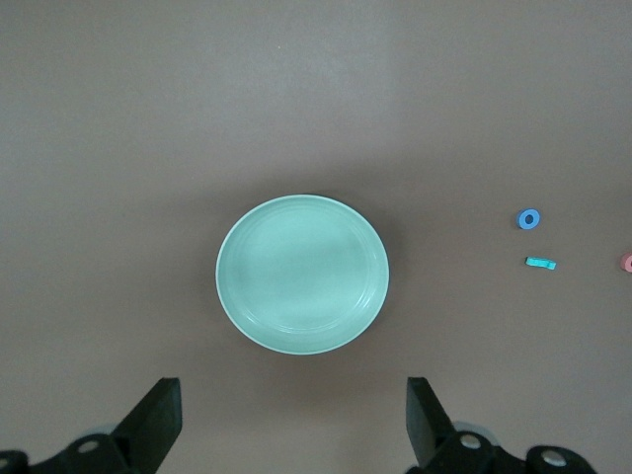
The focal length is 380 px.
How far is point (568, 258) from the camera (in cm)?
47.4
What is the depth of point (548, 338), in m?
0.506
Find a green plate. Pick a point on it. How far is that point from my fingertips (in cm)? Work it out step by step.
Where the fingertips would meet: pixel (295, 386), depth ≈ 16.4 cm
Green plate: pixel (301, 272), depth ≈ 45.8 cm
Ahead = object depth − fingertip depth = 45.8 − 16.4 = 29.4 cm
Right of the fingertips ≈ -1.0 cm
Down from the fingertips ≈ -2.6 cm
Straight-line distance = √(ahead² + right² + down²) = √(29.4² + (-1.0)² + (-2.6)²) = 29.5 cm
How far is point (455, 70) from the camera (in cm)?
40.5
